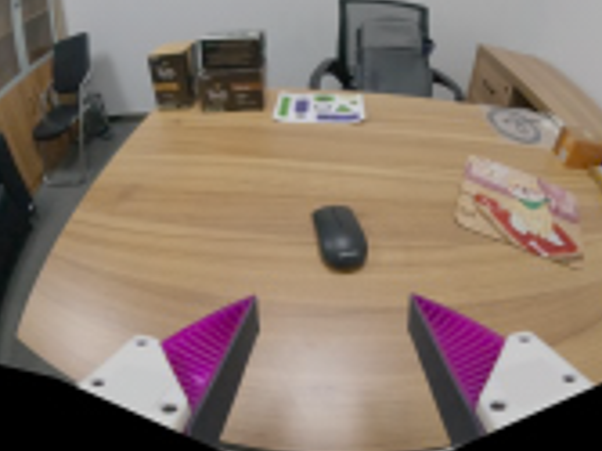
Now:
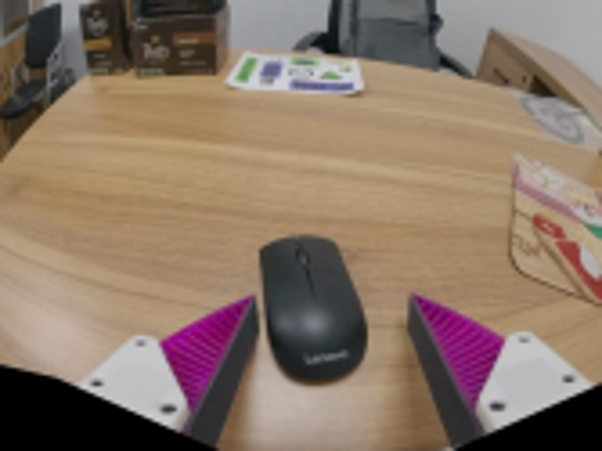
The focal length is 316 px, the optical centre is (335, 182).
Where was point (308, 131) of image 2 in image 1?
[331, 149]
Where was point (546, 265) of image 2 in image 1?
[479, 222]
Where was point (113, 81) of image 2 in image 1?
[182, 115]
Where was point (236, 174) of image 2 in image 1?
[291, 176]
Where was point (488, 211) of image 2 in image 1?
[442, 191]
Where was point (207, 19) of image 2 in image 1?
[255, 73]
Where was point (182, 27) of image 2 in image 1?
[237, 78]
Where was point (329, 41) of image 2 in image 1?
[339, 68]
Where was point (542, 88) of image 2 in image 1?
[520, 97]
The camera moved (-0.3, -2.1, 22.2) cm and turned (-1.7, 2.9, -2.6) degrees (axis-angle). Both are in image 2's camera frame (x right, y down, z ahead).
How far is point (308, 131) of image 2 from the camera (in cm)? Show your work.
In image 1: (331, 149)
Lens distortion: small
Corrected for the turn = (331, 149) rotated by (1.7, -2.9, 2.6) degrees = (317, 139)
Disparity in x = 317 - 308 = 9 px, too small to triangulate
Depth by eye: about 35.5 cm
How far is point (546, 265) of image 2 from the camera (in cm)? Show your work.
In image 1: (479, 222)
Lens distortion: too large to triangulate
Depth by eye: about 24.6 cm
